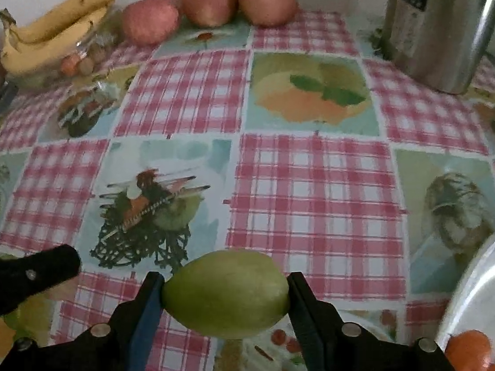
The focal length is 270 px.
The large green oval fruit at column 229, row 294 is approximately forty-eight millimetres in width.
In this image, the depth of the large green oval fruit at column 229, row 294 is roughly ninety-three millimetres.
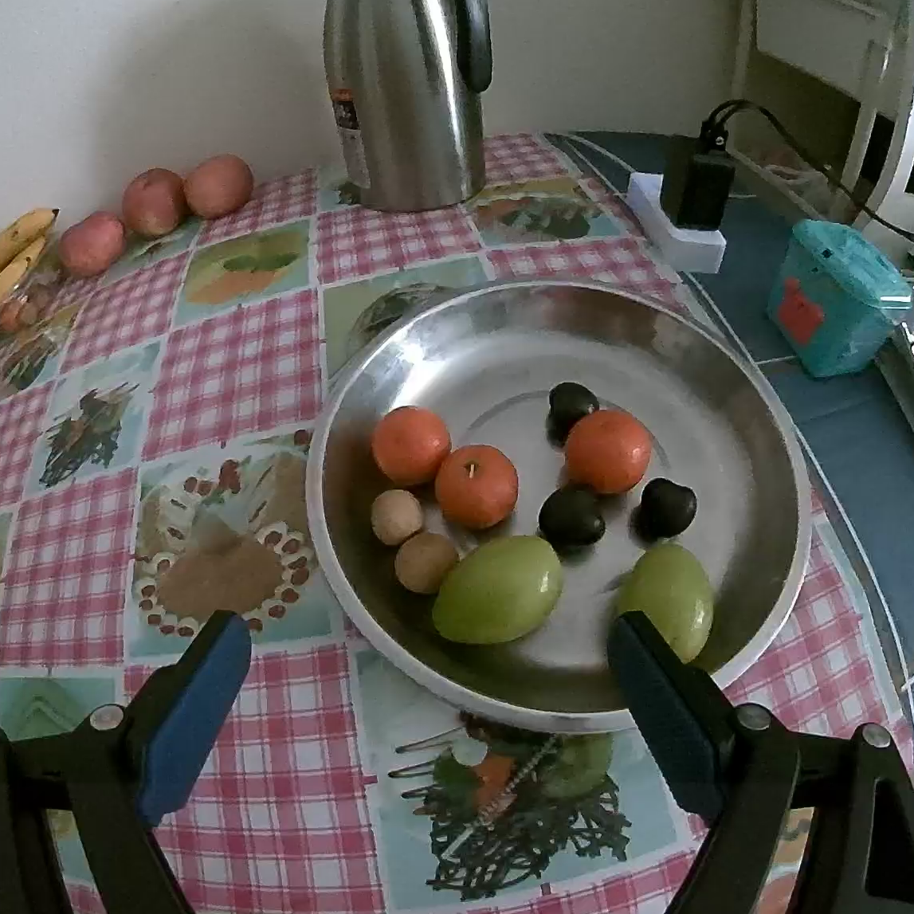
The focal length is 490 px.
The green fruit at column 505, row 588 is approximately forty-five millimetres in width.
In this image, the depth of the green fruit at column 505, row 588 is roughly one hundred seventy-three millimetres.
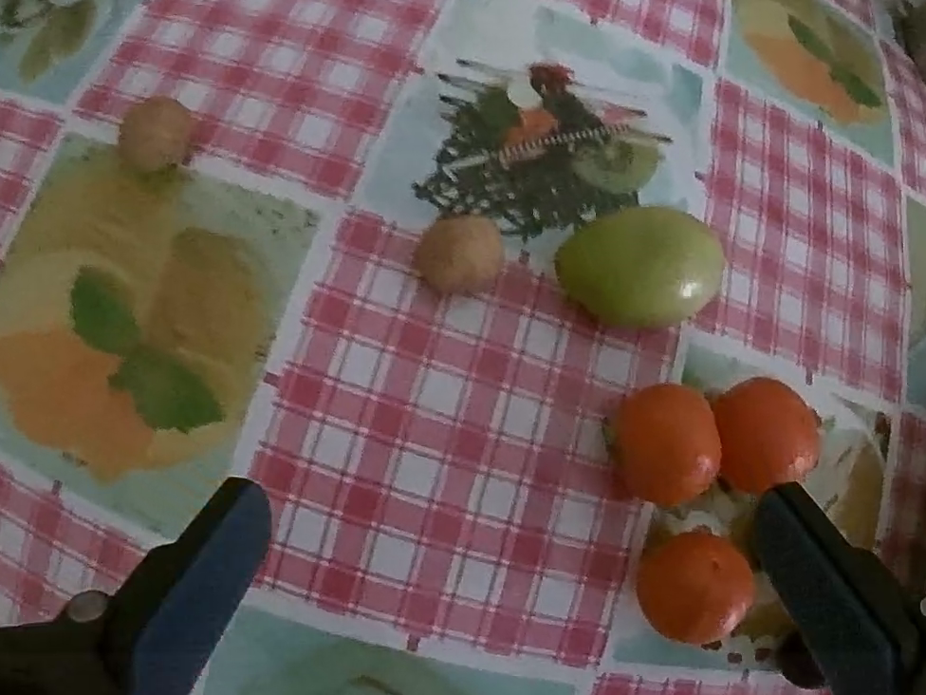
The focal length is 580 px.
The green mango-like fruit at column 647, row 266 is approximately thirty-six millimetres in width.
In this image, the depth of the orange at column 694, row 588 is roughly one hundred forty-nine millimetres.
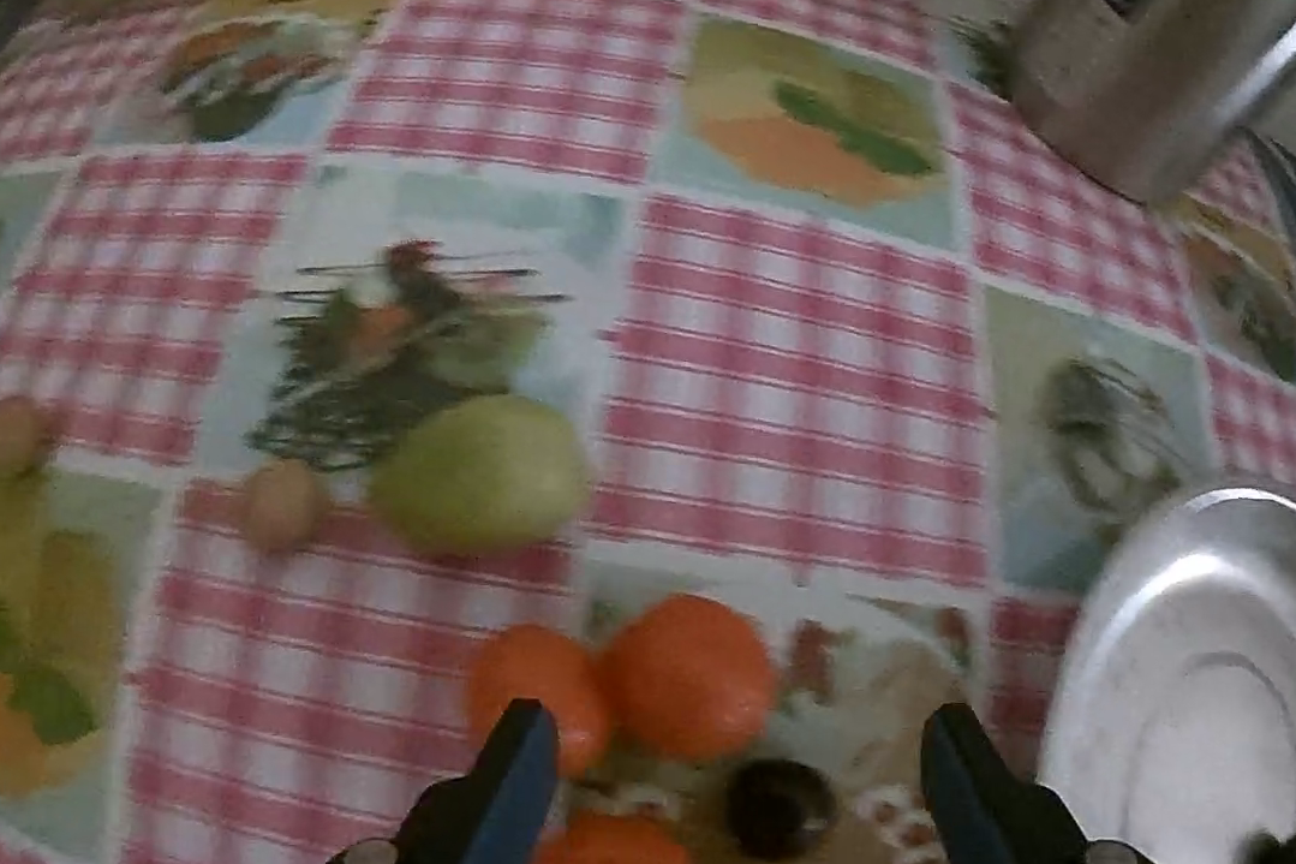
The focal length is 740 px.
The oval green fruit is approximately thirty-five millimetres in width.
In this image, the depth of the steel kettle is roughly two hundred nineteen millimetres.
